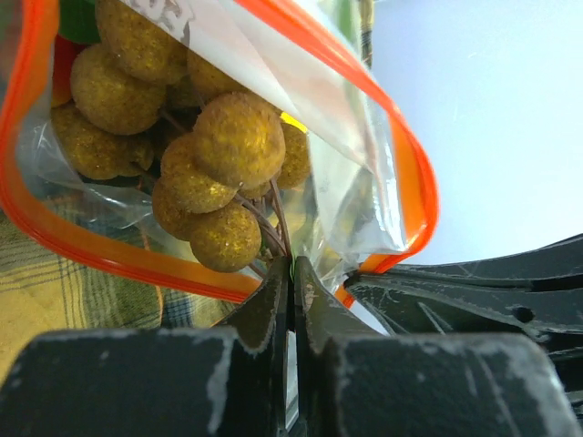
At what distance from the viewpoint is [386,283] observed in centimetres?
17.3

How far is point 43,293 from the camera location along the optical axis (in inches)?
5.65

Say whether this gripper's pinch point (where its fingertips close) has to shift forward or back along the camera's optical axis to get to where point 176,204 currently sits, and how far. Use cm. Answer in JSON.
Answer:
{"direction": "back", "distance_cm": 3.0}

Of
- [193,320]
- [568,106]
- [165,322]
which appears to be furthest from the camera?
[568,106]

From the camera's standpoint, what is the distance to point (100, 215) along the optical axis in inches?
5.88

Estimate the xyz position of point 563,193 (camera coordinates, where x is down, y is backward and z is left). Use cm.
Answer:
(-4.4, -63.8, -48.4)

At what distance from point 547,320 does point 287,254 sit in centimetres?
12.1

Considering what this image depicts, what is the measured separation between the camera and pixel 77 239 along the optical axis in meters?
0.141

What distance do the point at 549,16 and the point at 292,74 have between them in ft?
2.604

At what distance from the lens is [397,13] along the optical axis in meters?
0.741

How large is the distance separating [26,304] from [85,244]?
0.031 metres

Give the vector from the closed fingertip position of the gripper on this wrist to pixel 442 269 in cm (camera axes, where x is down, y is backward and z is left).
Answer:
(0.7, -3.1, -7.6)

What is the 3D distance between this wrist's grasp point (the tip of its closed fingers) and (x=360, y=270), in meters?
0.044

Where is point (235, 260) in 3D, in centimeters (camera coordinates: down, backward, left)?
(1.5, -12.3, 2.1)

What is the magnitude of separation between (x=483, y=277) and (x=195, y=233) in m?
0.142

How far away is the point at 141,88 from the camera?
112 millimetres

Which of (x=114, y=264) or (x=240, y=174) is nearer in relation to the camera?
(x=240, y=174)

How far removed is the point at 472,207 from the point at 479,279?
574 mm

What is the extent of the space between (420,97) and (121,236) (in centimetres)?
70.4

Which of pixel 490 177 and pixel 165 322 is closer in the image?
pixel 165 322

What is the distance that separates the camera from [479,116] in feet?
2.255

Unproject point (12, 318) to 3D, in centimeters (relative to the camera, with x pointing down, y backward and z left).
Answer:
(3.8, -13.3, 10.8)

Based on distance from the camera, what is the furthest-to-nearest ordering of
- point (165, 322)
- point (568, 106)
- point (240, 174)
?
point (568, 106)
point (165, 322)
point (240, 174)

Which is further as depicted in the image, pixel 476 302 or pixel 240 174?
pixel 476 302

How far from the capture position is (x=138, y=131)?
123 mm

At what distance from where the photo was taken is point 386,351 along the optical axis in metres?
0.033

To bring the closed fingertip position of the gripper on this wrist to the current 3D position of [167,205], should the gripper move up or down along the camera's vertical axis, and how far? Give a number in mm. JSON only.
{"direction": "up", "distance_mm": 23}
